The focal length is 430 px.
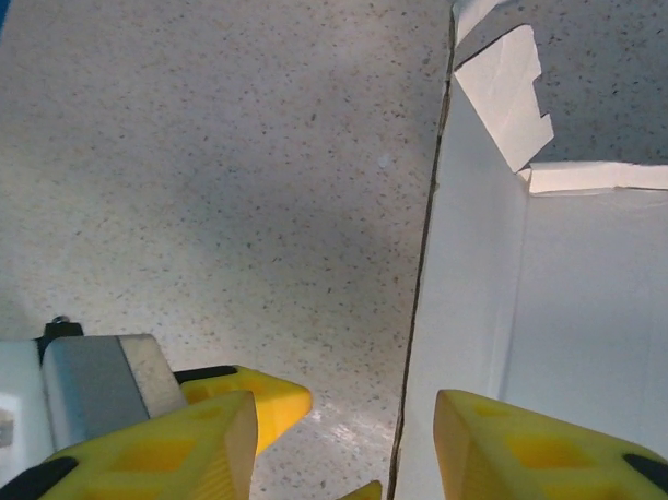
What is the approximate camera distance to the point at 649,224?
0.228 metres

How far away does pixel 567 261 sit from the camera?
0.242 meters

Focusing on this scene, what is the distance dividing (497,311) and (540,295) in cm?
2.7

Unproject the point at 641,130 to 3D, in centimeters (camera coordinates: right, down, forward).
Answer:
(17.0, -6.6, 23.3)

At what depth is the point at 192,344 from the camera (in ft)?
1.101

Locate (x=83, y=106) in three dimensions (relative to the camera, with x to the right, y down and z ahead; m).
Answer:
(-0.234, -0.135, 0.401)

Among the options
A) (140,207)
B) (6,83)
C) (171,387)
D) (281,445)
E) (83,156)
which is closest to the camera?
(171,387)

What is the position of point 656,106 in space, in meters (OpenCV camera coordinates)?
(0.177, -0.079, 0.231)

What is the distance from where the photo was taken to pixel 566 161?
0.245 meters

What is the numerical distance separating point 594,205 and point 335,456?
225 mm

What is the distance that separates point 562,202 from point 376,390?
162 mm

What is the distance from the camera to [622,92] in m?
0.237

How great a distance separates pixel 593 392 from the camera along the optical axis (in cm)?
23.3

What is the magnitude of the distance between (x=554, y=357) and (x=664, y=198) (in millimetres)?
105

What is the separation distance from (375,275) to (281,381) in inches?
4.37

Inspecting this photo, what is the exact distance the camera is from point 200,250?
1.111 ft

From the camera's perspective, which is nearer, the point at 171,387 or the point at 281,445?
the point at 171,387

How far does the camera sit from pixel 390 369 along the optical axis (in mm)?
276

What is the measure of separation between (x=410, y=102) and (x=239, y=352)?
215 mm

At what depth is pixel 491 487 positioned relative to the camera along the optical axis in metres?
0.060

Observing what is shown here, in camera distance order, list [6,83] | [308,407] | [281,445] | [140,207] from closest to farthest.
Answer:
[308,407]
[281,445]
[140,207]
[6,83]

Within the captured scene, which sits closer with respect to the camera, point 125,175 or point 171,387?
point 171,387

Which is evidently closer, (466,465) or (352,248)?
(466,465)
